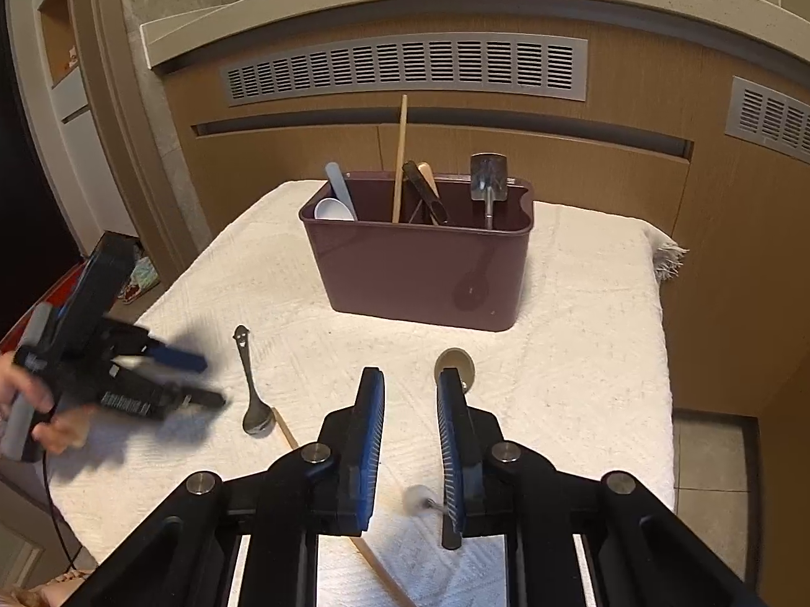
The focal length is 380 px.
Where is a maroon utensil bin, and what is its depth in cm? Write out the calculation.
Position in the image: (459, 274)
Opposite edges: (310, 243), (525, 256)
Apparent span = sqrt((525 - 310)**2 + (256 - 243)**2) = 215 px
Real span ~ 17.6 cm
Distance = focal length * real span / apparent span = 380 * 17.6 / 215 = 31.1 cm
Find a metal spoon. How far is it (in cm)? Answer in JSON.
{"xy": [259, 420], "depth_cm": 27.5}
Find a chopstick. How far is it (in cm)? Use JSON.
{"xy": [404, 601], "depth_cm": 16.6}
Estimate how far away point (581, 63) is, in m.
0.369
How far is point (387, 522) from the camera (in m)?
0.210
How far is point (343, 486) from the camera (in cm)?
7.2
